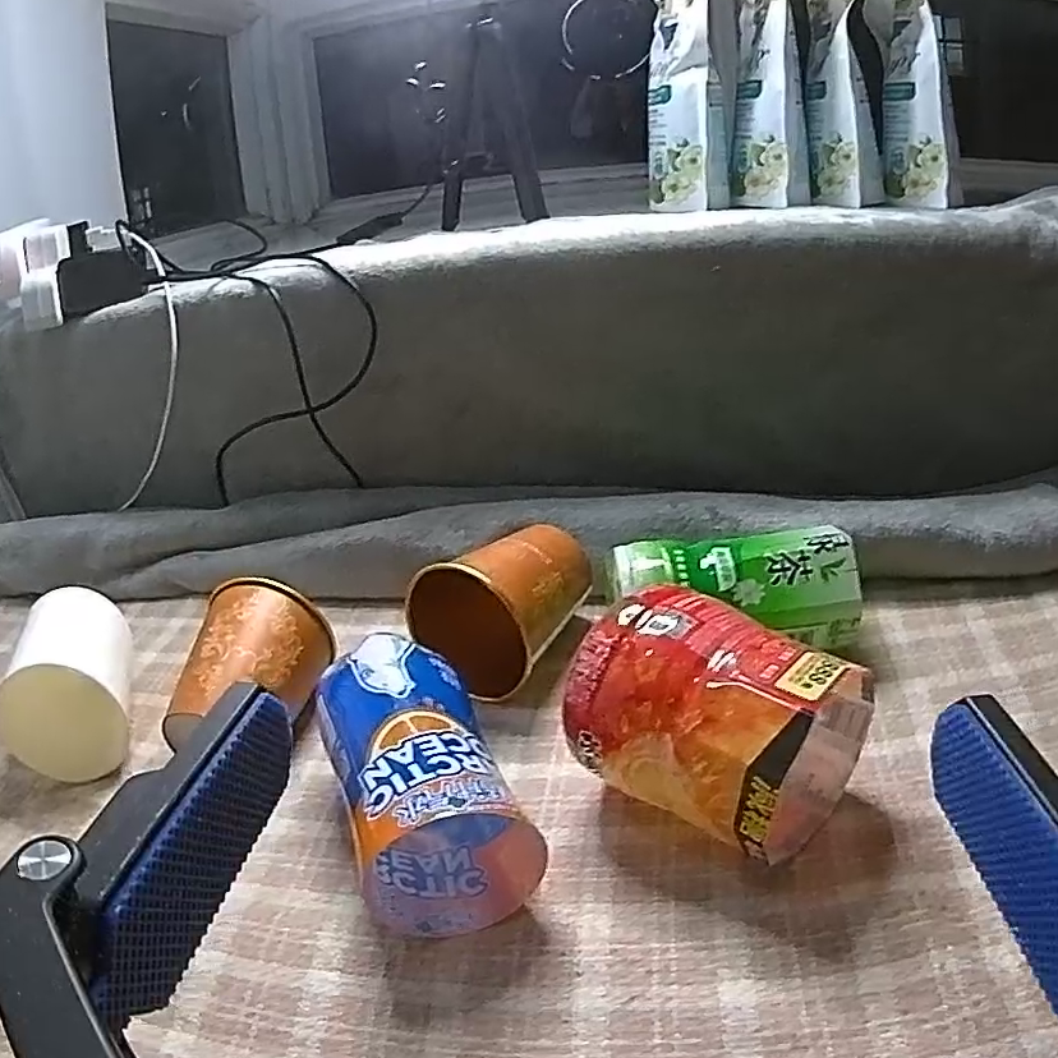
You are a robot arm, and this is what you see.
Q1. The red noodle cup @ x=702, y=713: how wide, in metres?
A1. Somewhere near 0.073 m.

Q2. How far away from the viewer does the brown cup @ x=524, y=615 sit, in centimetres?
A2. Maybe 35.2 cm.

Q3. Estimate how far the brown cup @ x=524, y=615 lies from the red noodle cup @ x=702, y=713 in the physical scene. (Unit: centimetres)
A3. Approximately 12.2 cm.

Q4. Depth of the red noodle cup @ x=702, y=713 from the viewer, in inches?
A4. About 9.9 in.

